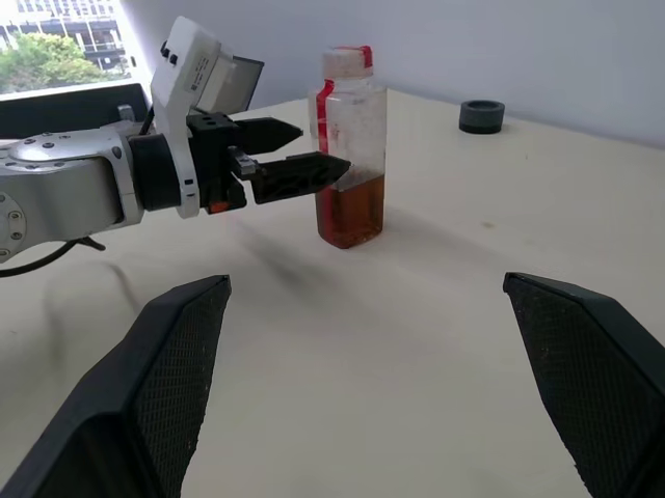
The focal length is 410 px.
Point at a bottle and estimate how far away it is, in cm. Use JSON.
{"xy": [352, 156], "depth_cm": 32.3}
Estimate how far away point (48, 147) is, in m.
0.24
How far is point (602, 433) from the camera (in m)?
0.07
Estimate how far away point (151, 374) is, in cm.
6.1
